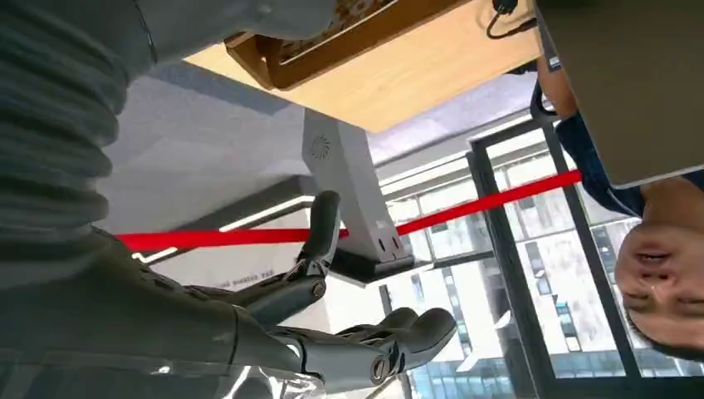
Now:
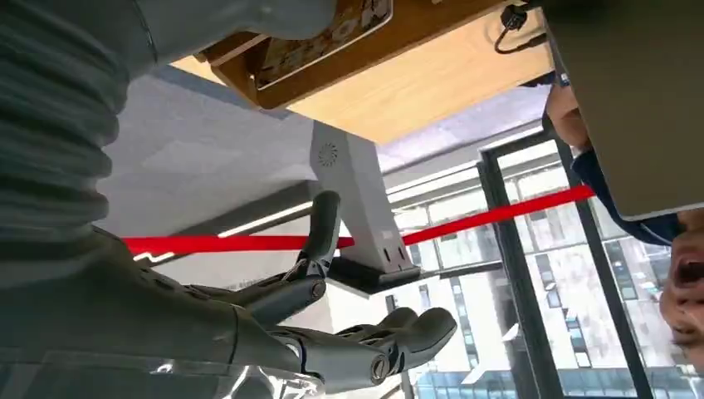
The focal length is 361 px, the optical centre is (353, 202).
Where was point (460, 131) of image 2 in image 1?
[449, 122]
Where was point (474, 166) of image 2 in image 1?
[463, 156]
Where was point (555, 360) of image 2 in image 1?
[547, 345]
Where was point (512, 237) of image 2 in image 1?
[503, 226]
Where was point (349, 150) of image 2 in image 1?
[341, 142]
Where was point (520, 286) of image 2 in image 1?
[512, 274]
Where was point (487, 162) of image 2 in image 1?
[476, 152]
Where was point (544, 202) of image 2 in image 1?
[531, 188]
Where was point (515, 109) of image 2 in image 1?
[502, 98]
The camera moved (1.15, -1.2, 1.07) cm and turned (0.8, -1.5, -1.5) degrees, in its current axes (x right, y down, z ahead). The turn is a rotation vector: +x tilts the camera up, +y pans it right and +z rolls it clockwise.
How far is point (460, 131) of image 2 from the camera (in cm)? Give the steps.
Match in image 1: (449, 122)
Lens distortion: small
Corrected for the turn = (449, 122) rotated by (-0.8, 1.5, 1.5) degrees = (461, 129)
Parallax in y = 129 - 131 = -2 px, too small to triangulate
Estimated depth ≈ 335.3 cm
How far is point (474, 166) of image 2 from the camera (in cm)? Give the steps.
Match in image 1: (463, 156)
Lens distortion: small
Corrected for the turn = (463, 156) rotated by (-0.8, 1.5, 1.5) degrees = (474, 164)
Parallax in y = 164 - 166 = -2 px, too small to triangulate
Estimated depth ≈ 410.5 cm
